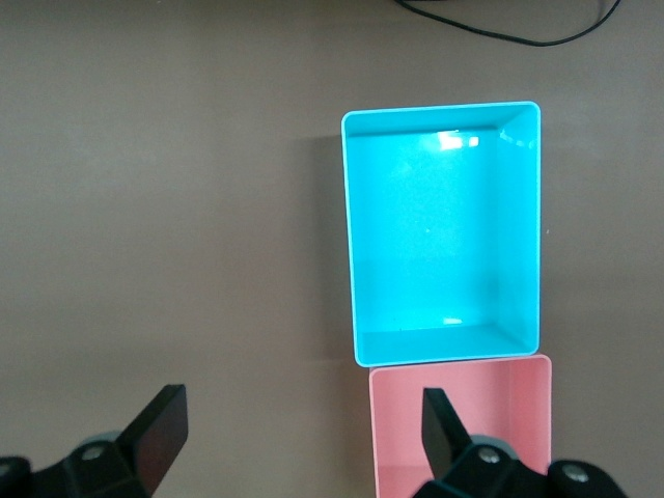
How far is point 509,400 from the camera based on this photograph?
62.4 cm

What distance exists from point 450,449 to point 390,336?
1.588 ft

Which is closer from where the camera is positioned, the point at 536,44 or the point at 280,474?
the point at 536,44

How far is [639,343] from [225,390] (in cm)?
64.9

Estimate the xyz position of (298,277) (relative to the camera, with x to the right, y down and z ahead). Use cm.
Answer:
(-5.4, 4.0, 60.0)

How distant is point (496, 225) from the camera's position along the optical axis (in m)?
0.595

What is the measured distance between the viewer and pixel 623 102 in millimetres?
581

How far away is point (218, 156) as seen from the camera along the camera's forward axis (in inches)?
22.76

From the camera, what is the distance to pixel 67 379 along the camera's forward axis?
610 mm

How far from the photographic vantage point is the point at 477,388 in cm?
62.3

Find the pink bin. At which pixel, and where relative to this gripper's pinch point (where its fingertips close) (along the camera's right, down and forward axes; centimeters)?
(463, 399), offset (21.2, 17.4, 46.1)

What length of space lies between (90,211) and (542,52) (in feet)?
2.273

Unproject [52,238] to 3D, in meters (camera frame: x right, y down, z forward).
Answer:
(-0.416, -0.018, 0.586)

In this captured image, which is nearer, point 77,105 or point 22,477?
point 22,477

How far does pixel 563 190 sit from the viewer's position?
593 mm

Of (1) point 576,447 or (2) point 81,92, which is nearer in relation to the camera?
(2) point 81,92

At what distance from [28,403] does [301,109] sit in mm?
610

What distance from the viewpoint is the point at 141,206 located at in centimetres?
58.4
